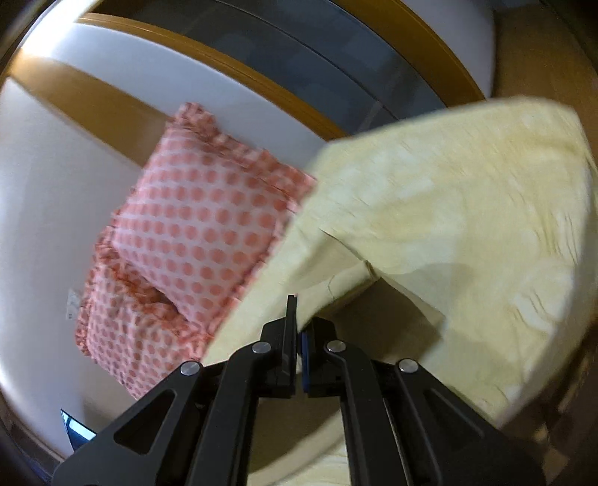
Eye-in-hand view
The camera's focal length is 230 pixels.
> How far does point (388, 277) lie from the point of view of this shot?
A: 0.143 m B: 0.052 m C: 0.086 m D: 0.237 m
A
> Compared with point (467, 111), is point (236, 159) farther from the camera?
A: No B: Yes
B
> please estimate depth for point (151, 160)
A: 0.687 m B: 0.176 m C: 0.277 m D: 0.436 m
D
> Point (261, 104) is less than 0.3 m from camera, true?
A: No B: Yes
A
> Give an estimate of the distance between point (301, 107) and point (151, 160).
A: 1.740 m B: 0.417 m C: 0.672 m D: 1.081 m
B
> Point (261, 104) to point (236, 159), how far?
A: 0.050 m B: 0.226 m C: 0.106 m D: 0.482 m
B
